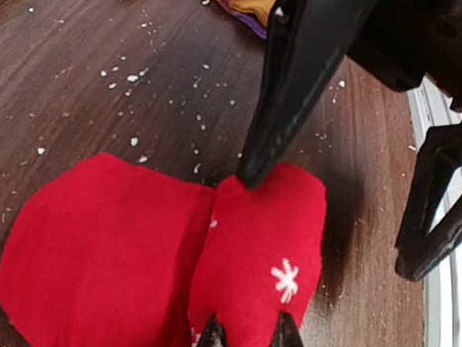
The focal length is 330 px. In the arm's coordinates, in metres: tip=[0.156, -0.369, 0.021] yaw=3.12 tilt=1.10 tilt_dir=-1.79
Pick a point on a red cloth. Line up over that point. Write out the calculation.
Red cloth: at (260, 228)
Where the gripper would land: (249, 328)
Offset right in the picture ≈ -0.002 m
Offset up in the picture ≈ 0.028 m
Picture right, in the arm's axes = (cos(yaw), sin(yaw)) = (cos(3.12), sin(3.12)) = (-1.000, 0.022)
Picture up, in the arm's axes = (-sin(yaw), cos(yaw)) = (-0.022, -1.000)
Move = offset right * picture right + offset up * picture up = -0.002 * (-1.000, 0.022) + 0.028 * (-0.022, -1.000) = (0.001, -0.028) m
New position = tip + move = (0.156, -0.369) + (0.001, -0.028) = (0.157, -0.397) m
Distance to move = sqrt(0.001^2 + (-0.028)^2) = 0.028 m
Lined up to begin with (within 0.02 m)? 0.028 >= 0.02, so no
